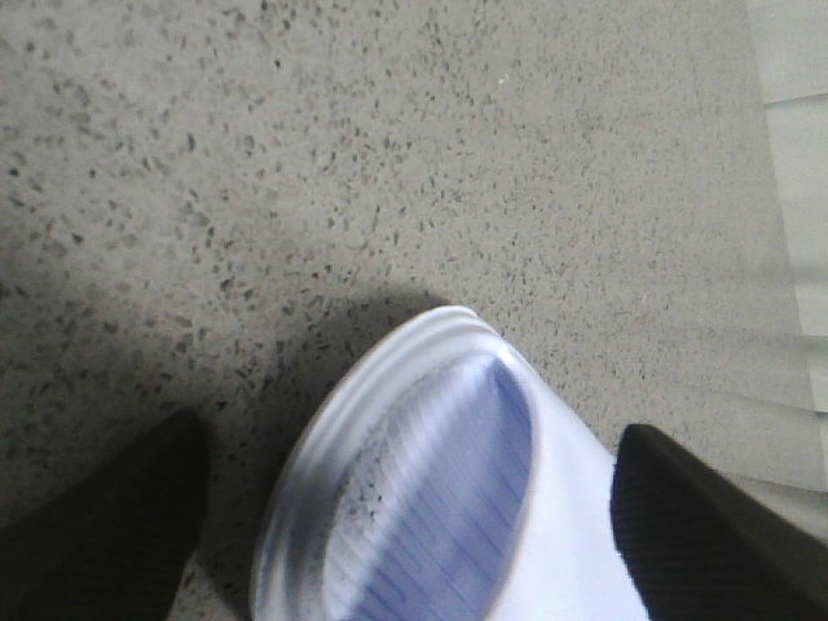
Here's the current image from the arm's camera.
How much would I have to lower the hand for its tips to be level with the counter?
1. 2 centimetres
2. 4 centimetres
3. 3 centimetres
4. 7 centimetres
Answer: 2.
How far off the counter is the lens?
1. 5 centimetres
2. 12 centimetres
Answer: 2.
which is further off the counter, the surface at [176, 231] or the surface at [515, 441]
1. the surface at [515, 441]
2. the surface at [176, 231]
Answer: 1.
